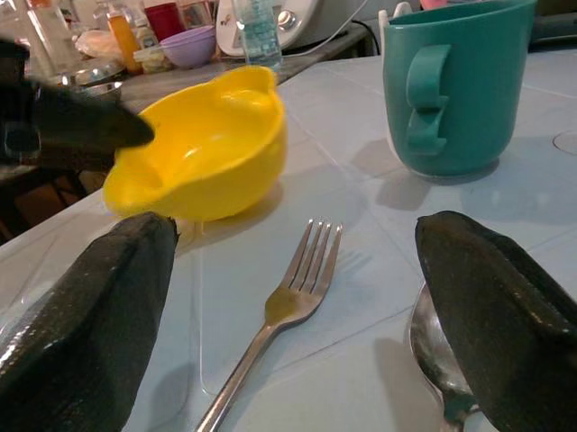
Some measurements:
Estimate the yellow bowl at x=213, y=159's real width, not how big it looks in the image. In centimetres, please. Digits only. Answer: 11.0
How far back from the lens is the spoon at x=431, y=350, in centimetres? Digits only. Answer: 11.7
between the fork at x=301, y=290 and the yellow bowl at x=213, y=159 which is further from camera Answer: yellow bowl
